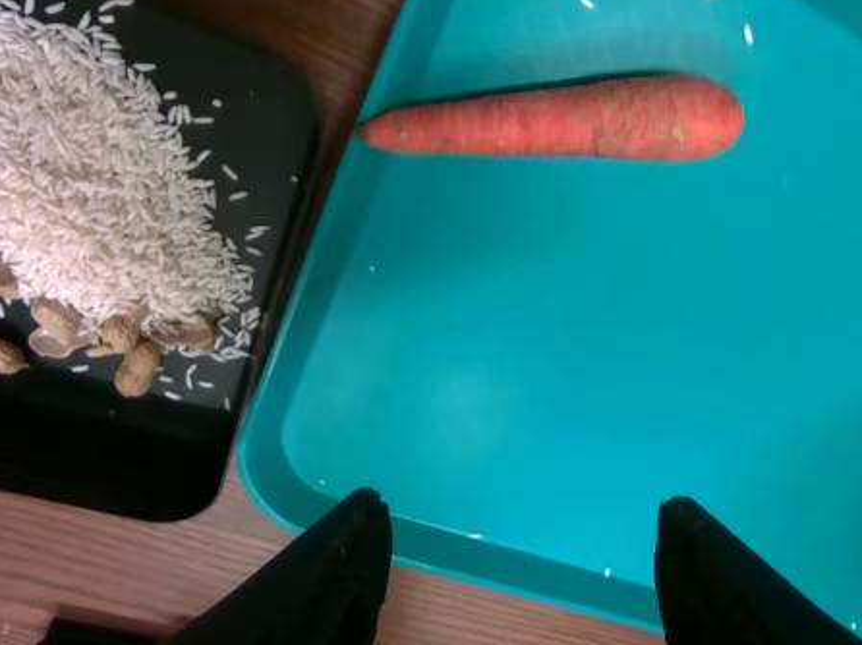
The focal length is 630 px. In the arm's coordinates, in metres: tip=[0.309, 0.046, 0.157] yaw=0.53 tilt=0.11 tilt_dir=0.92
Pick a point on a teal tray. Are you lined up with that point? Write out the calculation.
Teal tray: pixel (801, 333)
Going straight down, the gripper lands at: (481, 220)
Gap right in the picture ≈ 0.141 m
Gap up in the picture ≈ -0.056 m
Picture right, in the arm's axes = (cos(yaw), sin(yaw)) = (cos(0.53), sin(0.53)) = (0.863, 0.506)
Picture up, in the arm's axes = (-sin(yaw), cos(yaw)) = (-0.506, 0.863)
Move = gap right * picture right + gap up * picture up = 0.141 * (0.863, 0.506) + (-0.056) * (-0.506, 0.863) = (0.150, 0.023) m
Target = tip + move = (0.309, 0.046) + (0.150, 0.023) = (0.459, 0.069) m
Length of the move = sqrt(0.150^2 + 0.023^2) = 0.152 m
Lined up (within 0.02 m)? 0.152 >= 0.02, so no
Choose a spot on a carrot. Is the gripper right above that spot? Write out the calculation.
Carrot: pixel (654, 116)
Going straight down, the gripper lands at: (481, 220)
Gap right in the picture ≈ 0.056 m
Gap up in the picture ≈ 0.042 m
Picture right, in the arm's axes = (cos(yaw), sin(yaw)) = (cos(0.53), sin(0.53)) = (0.863, 0.506)
Picture up, in the arm's axes = (-sin(yaw), cos(yaw)) = (-0.506, 0.863)
Move = gap right * picture right + gap up * picture up = 0.056 * (0.863, 0.506) + 0.042 * (-0.506, 0.863) = (0.027, 0.065) m
Target = tip + move = (0.309, 0.046) + (0.027, 0.065) = (0.336, 0.111) m
Length of the move = sqrt(0.027^2 + 0.065^2) = 0.070 m
Lined up (within 0.02 m)? 0.070 >= 0.02, so no
